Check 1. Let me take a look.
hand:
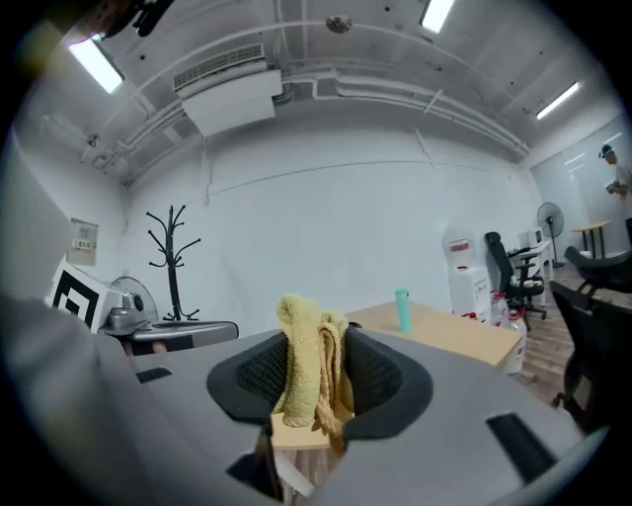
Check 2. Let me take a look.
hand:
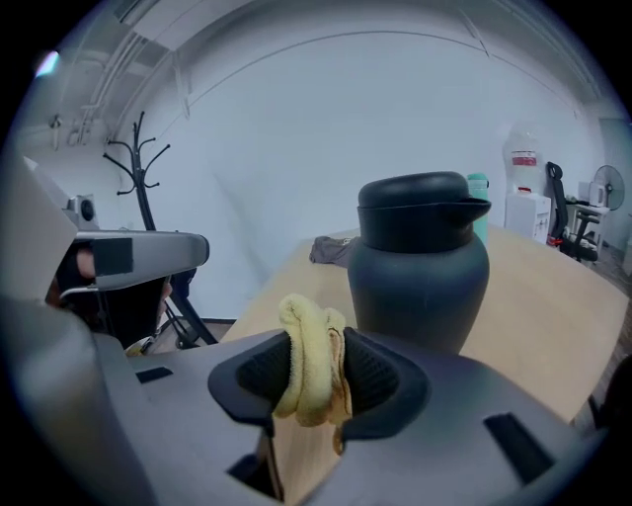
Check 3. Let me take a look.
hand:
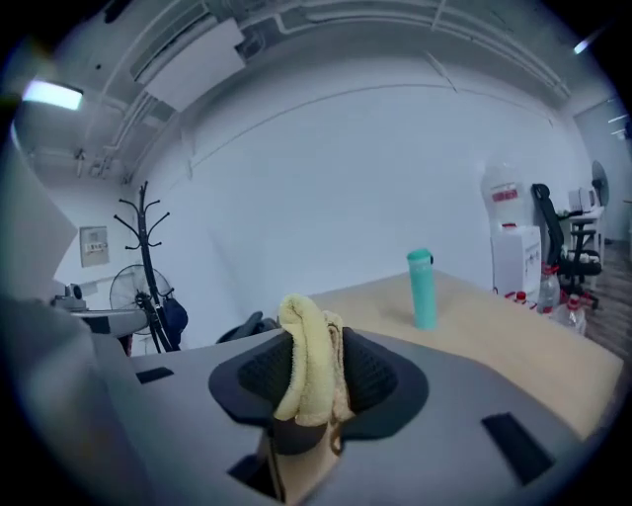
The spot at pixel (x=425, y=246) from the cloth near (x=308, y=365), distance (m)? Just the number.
1.06
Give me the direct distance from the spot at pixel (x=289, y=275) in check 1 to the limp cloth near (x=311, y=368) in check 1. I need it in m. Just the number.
1.25
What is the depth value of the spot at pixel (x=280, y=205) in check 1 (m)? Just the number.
1.39
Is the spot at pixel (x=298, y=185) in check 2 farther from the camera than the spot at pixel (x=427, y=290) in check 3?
Yep.
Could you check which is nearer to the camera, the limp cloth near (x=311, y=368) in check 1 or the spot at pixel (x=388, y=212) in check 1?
limp cloth near (x=311, y=368) in check 1
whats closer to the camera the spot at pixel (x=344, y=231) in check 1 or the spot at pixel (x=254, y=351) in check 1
spot at pixel (x=254, y=351) in check 1
